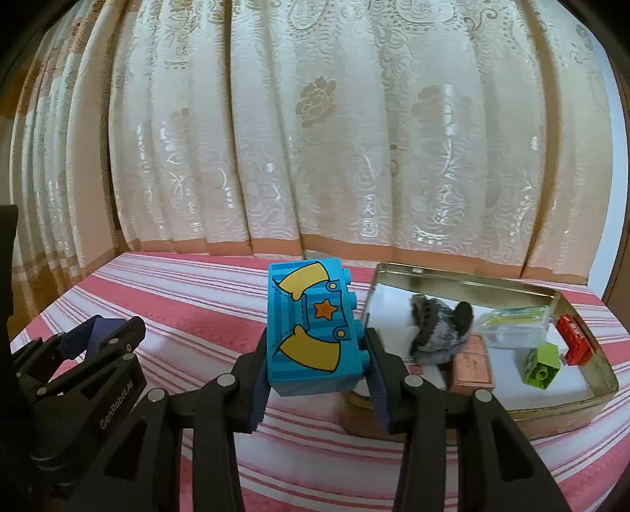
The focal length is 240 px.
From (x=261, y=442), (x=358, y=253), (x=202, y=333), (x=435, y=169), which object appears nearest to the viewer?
(x=261, y=442)

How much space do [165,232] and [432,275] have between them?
50.4cm

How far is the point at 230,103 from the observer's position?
11.56 inches

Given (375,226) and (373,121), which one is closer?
(373,121)

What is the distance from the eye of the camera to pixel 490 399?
0.06 metres

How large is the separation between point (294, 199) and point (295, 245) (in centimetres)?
7.7

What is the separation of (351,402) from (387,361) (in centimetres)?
6.4

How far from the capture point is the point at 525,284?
0.780ft

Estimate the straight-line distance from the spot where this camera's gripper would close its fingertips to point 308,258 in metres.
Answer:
0.32

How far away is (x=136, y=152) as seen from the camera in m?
0.35

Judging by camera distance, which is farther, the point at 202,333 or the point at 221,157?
the point at 221,157

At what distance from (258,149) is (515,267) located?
1.593ft

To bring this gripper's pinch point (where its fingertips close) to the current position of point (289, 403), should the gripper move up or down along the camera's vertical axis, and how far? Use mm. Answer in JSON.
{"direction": "down", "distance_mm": 71}

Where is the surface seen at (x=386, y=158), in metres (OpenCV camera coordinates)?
(0.098, -0.161, 0.308)

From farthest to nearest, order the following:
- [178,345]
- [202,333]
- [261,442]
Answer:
1. [202,333]
2. [178,345]
3. [261,442]

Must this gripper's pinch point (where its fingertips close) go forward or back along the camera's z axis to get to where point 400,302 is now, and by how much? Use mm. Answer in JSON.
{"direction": "forward", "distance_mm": 155}

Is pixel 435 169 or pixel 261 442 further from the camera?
pixel 435 169

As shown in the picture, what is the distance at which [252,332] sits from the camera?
25.5 centimetres

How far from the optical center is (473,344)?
0.19 metres

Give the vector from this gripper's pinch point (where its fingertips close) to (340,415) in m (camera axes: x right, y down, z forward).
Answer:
(0.016, 0.072, 0.030)

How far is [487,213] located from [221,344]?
43.2cm

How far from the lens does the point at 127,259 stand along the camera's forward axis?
0.44 metres

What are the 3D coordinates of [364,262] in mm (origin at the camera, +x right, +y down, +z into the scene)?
(77, -16, 394)

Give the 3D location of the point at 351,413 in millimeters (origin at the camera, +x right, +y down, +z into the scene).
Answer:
(22, 92, 138)

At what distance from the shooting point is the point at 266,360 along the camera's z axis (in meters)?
0.09

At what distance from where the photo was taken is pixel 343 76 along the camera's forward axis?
0.828ft

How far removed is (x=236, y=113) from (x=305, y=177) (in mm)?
154
